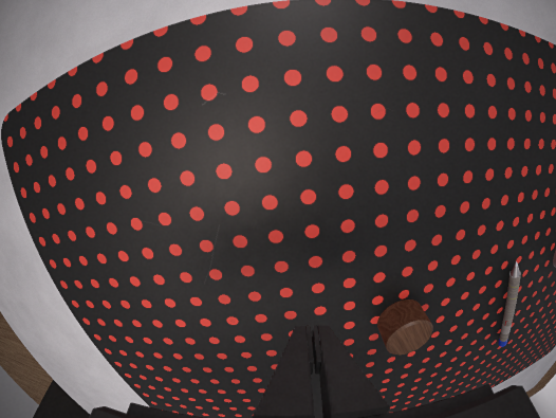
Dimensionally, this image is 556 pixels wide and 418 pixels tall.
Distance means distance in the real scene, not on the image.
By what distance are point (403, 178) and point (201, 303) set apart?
135mm

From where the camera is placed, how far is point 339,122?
111mm

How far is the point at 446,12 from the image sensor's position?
87 millimetres

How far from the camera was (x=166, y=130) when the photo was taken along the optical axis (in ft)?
0.37

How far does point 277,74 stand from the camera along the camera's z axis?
104 millimetres

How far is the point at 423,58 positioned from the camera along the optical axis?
0.322 ft

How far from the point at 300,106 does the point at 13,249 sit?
0.25m

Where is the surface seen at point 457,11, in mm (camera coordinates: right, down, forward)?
(91, -104, 86)

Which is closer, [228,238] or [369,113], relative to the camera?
[369,113]

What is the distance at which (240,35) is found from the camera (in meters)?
0.10

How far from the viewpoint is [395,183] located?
122 mm

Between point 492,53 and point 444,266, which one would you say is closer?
point 492,53

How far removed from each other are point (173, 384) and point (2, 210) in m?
0.21

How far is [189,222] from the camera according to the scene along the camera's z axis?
12.9 centimetres

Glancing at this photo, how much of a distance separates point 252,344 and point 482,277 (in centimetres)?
17.5

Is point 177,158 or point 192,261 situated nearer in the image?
point 177,158

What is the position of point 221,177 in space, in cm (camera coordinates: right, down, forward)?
(-2.6, -1.5, 12.1)

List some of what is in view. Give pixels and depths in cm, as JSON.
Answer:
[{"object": "cylinder", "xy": [404, 327], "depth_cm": 13.1}, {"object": "pen", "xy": [510, 304], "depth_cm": 15.1}]
